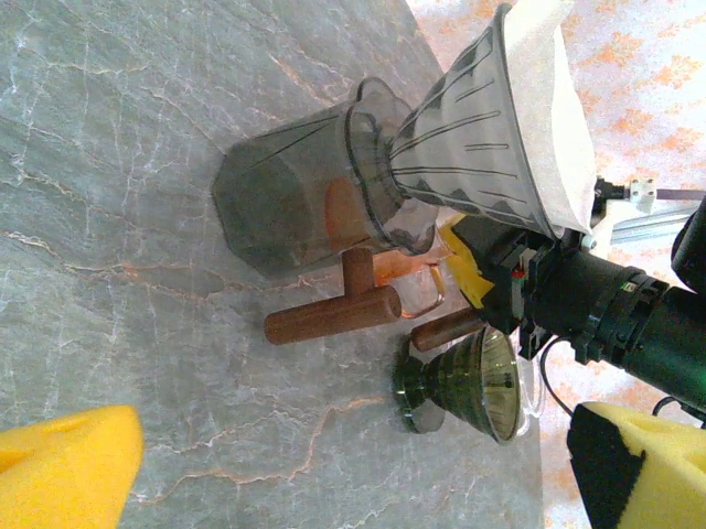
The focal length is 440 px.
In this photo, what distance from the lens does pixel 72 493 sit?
7.4 cm

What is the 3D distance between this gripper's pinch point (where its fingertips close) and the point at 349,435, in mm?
246

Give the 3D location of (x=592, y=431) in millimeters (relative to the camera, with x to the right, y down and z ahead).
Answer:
(48, 33, 84)

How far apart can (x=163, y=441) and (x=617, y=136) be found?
0.80m

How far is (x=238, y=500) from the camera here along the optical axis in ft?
0.77

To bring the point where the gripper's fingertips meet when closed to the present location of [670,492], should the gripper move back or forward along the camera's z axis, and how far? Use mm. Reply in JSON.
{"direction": "back", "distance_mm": 29}

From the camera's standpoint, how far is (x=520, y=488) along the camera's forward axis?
0.62 metres

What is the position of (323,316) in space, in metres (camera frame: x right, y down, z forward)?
(-0.012, 0.026, 0.222)

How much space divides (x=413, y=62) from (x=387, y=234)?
43.3cm

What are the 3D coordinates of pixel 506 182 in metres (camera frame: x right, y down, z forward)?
(0.060, -0.031, 0.163)

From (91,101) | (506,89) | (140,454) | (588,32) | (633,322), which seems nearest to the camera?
(140,454)

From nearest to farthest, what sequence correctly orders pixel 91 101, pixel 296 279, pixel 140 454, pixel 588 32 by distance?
pixel 140 454
pixel 91 101
pixel 296 279
pixel 588 32

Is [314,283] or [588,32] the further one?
[588,32]

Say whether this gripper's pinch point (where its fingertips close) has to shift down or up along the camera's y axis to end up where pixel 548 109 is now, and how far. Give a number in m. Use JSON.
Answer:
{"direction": "up", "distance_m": 0.087}

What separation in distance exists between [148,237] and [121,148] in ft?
0.15

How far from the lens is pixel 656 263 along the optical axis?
2.768ft

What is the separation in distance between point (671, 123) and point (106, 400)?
2.768ft

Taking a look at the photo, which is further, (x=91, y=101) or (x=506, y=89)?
(x=91, y=101)

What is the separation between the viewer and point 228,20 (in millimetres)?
289

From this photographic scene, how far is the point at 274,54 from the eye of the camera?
12.70 inches

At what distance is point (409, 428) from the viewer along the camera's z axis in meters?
0.40

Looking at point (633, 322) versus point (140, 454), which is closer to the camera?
point (140, 454)

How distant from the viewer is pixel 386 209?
208 mm

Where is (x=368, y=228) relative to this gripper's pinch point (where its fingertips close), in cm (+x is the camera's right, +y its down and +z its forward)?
(0.9, -5.2, 10.9)

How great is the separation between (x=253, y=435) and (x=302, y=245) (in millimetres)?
115

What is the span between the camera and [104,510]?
8.3 centimetres
